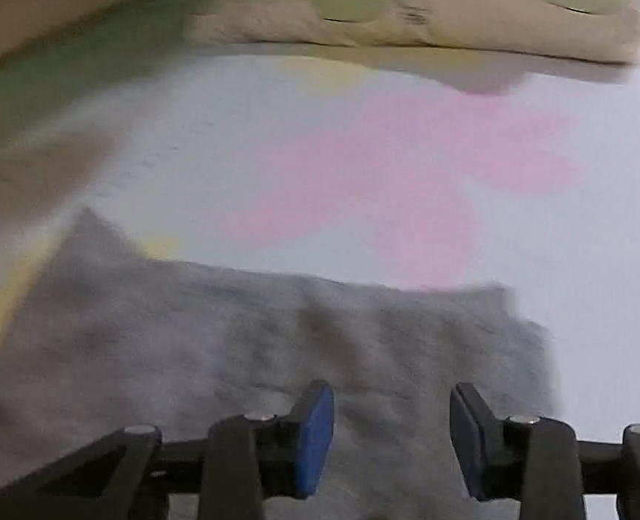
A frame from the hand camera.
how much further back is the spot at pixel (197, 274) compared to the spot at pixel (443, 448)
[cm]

11.4 cm

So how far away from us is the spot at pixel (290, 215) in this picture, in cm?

36.7 cm

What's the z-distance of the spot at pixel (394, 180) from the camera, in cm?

38.7 cm

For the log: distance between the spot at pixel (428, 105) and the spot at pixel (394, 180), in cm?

13.9 cm

